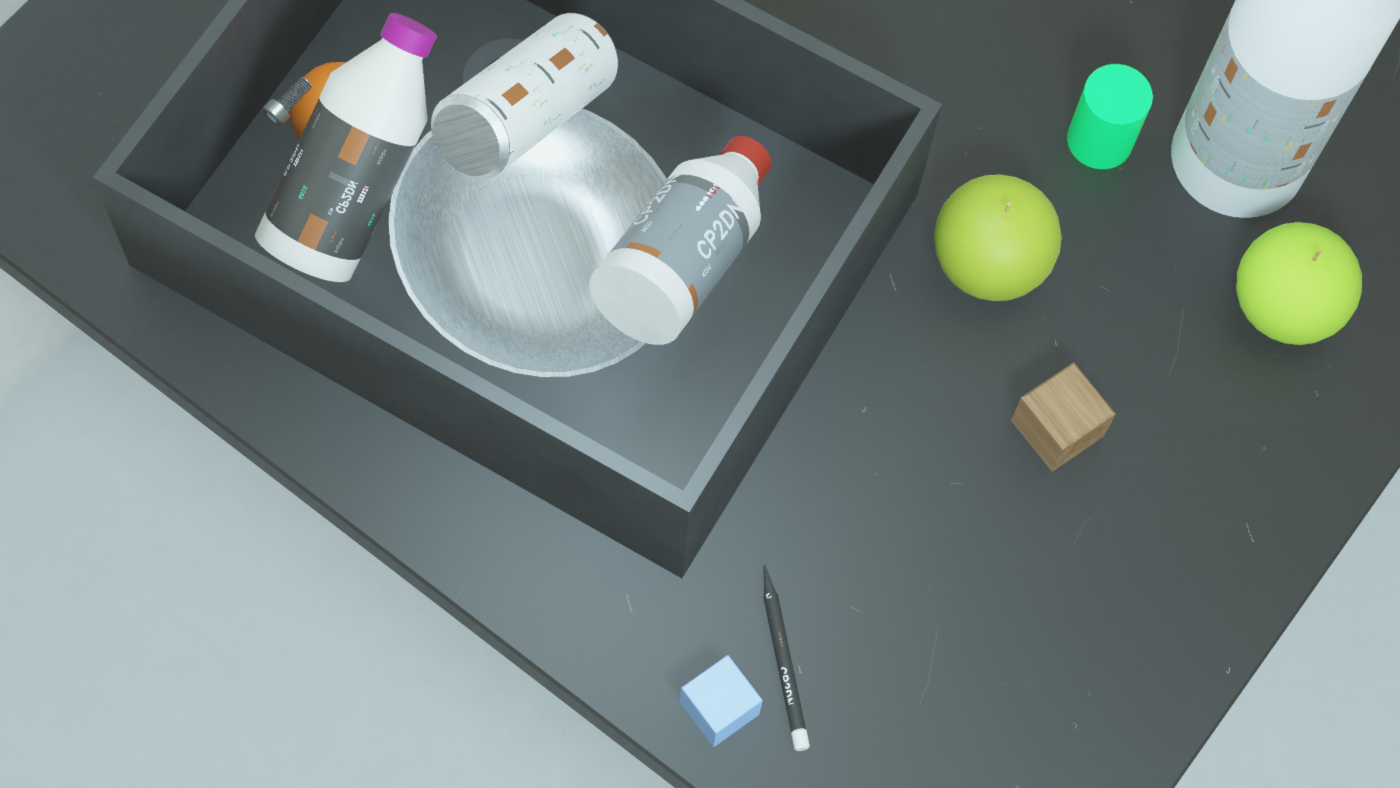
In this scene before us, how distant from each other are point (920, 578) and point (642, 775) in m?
0.77

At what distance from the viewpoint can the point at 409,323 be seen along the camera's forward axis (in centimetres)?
151.5

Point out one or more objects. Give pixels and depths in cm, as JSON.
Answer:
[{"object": "cube", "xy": [720, 701], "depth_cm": 140.1}, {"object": "bottle", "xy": [350, 155], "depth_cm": 140.5}]

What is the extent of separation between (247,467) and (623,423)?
2.836ft

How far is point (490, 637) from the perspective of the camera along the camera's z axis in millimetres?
1453

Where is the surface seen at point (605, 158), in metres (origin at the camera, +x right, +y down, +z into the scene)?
(-0.058, -0.145, 1.508)

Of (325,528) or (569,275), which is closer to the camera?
(569,275)

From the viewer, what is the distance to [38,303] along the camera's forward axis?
2.22m

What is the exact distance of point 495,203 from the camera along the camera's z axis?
4.904ft

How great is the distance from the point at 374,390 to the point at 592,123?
211 millimetres

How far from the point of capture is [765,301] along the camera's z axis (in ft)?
5.02

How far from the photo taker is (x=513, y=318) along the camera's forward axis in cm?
147.2

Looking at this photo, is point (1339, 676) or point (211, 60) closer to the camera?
point (211, 60)

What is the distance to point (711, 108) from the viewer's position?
1.58 metres

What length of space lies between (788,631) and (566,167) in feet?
1.04

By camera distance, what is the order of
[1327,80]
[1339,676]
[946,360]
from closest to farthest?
[1327,80] → [946,360] → [1339,676]

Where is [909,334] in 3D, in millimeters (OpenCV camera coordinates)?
(131, -37, 1529)

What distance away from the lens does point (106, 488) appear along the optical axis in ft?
7.41
